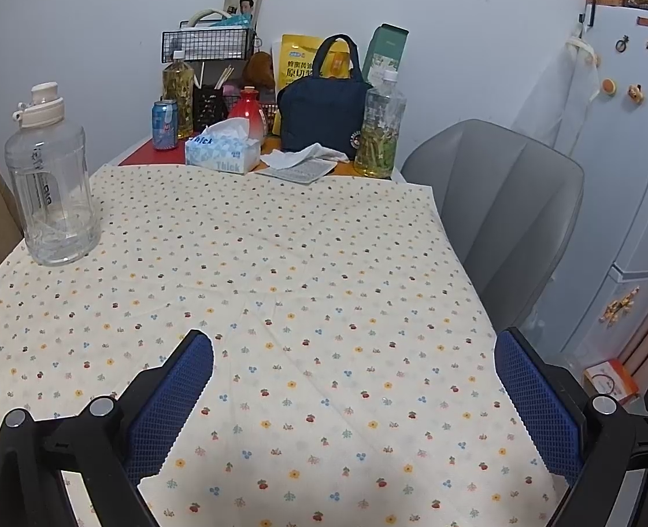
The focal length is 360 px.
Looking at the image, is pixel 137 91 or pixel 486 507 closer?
pixel 486 507

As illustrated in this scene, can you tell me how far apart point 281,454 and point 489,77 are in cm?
124.0

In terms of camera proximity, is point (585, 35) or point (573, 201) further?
point (585, 35)

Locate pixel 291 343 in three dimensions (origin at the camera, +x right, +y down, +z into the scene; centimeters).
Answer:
(-3.3, 8.1, 35.0)

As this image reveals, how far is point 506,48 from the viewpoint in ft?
3.073

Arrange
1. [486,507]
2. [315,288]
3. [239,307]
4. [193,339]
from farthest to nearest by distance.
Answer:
1. [315,288]
2. [239,307]
3. [486,507]
4. [193,339]

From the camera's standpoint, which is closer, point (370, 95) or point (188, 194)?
point (188, 194)

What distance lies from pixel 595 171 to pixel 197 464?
1303mm

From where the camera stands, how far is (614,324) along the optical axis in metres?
0.979

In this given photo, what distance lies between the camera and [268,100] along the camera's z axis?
95.9 cm

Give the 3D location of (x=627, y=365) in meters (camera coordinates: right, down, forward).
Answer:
(1.317, 0.494, 1.095)

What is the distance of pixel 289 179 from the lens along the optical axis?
0.665 metres

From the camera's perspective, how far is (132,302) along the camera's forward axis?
361 mm

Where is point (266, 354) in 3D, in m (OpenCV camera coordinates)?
(-0.056, 0.089, 0.335)

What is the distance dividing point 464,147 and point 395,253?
1.581 feet

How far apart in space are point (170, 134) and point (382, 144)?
492mm

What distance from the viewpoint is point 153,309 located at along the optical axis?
0.359 metres

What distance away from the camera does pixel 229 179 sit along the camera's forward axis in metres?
0.650

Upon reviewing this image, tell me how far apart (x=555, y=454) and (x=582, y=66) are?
4.498ft

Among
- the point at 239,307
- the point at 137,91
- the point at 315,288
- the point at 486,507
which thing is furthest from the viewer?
the point at 137,91

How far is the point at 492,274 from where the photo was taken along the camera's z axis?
75.7 centimetres

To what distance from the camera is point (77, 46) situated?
83.9cm

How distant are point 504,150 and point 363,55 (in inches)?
20.93
